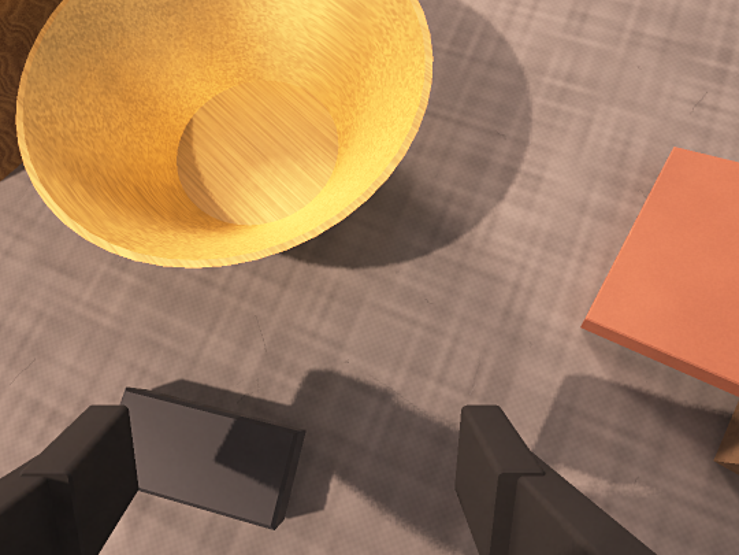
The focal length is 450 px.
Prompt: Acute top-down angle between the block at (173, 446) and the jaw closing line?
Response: about 13 degrees

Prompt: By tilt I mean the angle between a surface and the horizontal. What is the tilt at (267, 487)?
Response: about 0 degrees

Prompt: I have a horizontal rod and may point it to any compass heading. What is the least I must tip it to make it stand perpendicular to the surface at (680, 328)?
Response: about 76 degrees

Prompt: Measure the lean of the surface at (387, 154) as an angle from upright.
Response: about 35 degrees

